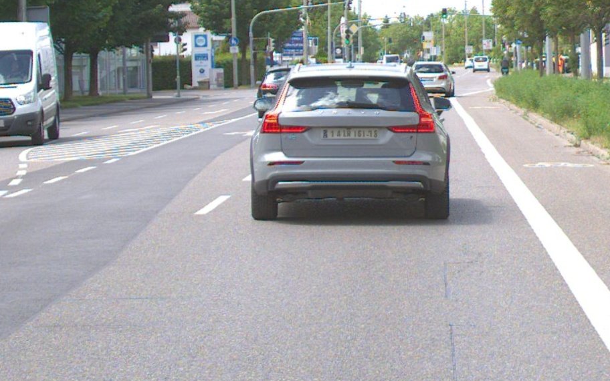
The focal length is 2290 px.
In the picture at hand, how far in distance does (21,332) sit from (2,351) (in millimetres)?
925

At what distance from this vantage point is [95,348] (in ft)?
40.1

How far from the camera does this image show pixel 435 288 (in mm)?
15312

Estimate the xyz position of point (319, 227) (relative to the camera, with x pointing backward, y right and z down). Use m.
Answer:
(-20.90, 0.13, 0.34)

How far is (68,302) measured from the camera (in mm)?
14636

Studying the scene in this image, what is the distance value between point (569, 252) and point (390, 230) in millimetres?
2637

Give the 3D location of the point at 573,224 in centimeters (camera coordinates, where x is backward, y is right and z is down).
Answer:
(-2124, 249, 32)

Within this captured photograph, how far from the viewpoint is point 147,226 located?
21539mm

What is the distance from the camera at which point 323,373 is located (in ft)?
36.2

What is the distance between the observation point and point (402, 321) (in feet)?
43.7

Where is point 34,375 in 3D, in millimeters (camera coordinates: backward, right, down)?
(-11138, -1294, 880)

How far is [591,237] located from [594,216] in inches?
118

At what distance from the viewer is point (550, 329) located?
12997 millimetres

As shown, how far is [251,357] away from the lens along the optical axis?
11.7 meters

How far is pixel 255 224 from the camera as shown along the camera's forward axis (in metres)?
21.4

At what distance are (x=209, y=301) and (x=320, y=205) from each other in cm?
660
